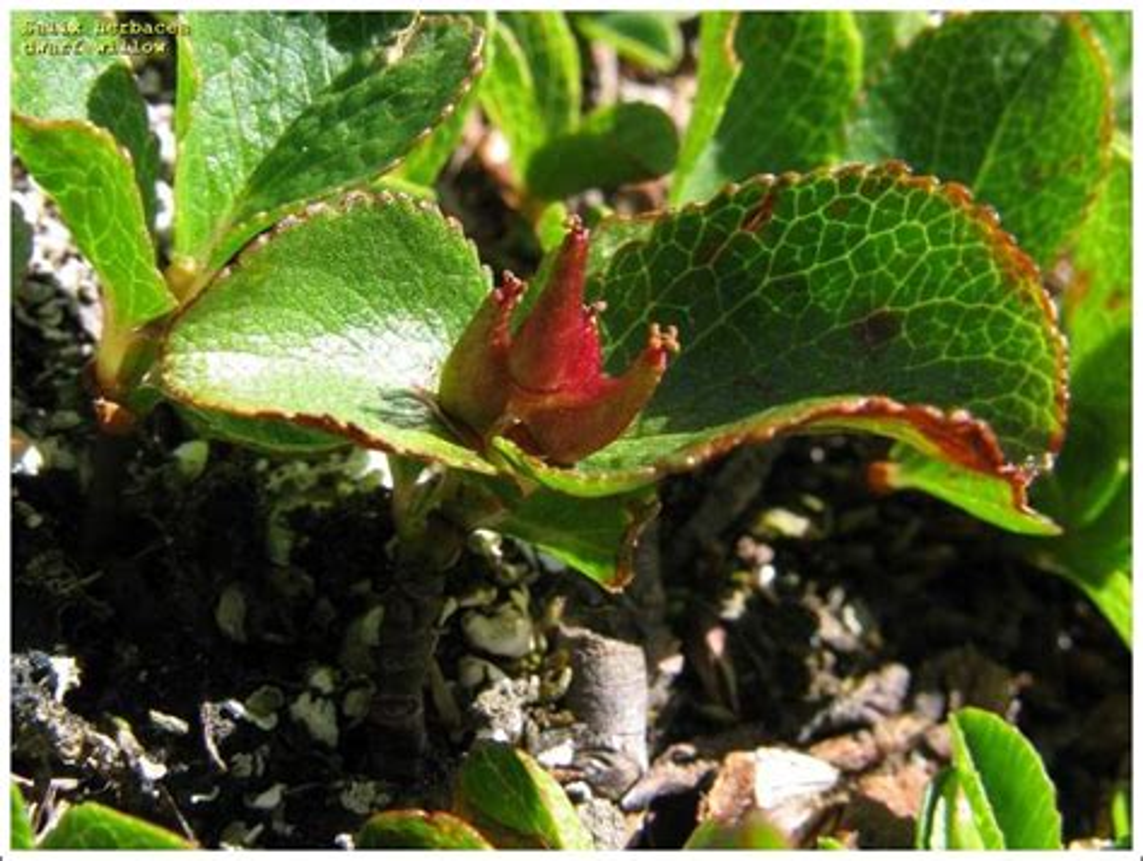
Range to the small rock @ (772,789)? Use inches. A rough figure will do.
Approximately 3 inches
